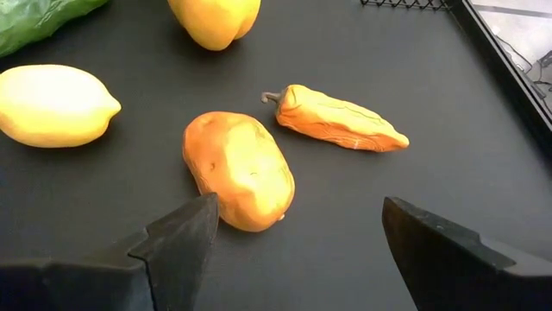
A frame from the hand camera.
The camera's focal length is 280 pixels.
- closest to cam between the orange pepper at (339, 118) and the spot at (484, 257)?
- Pretty sure it's the spot at (484, 257).
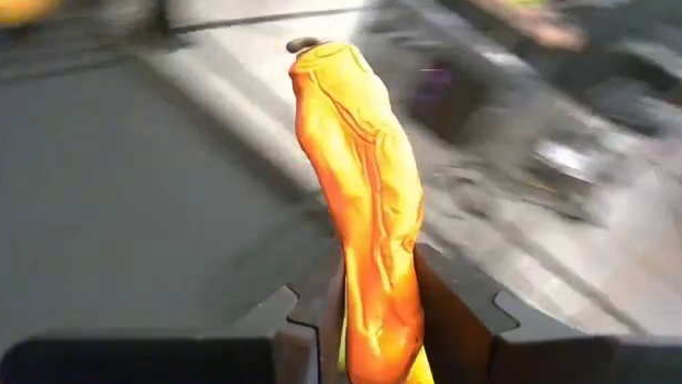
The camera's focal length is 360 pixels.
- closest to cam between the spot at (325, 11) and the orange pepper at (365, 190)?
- Pretty sure it's the orange pepper at (365, 190).
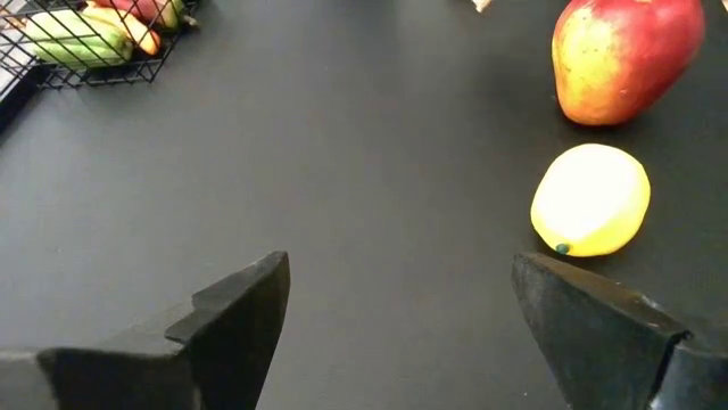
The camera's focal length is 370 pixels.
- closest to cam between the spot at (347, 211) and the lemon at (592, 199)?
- Pretty sure it's the lemon at (592, 199).
